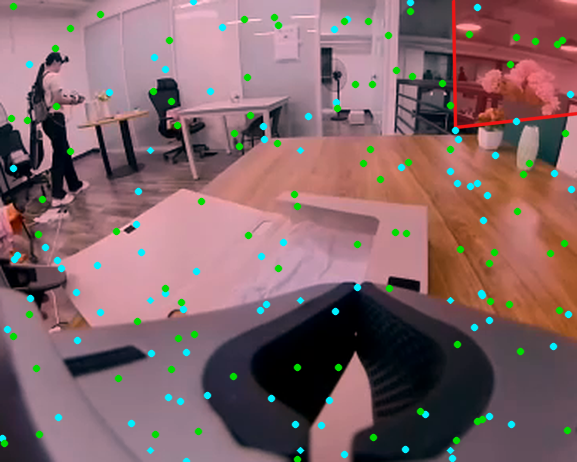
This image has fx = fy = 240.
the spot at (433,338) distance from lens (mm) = 64
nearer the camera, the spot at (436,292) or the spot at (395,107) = spot at (436,292)
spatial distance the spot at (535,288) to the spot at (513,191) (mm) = 300
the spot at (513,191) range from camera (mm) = 375
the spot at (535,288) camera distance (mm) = 207
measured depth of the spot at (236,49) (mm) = 2768
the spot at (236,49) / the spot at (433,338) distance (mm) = 3738
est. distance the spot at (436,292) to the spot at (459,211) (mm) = 205
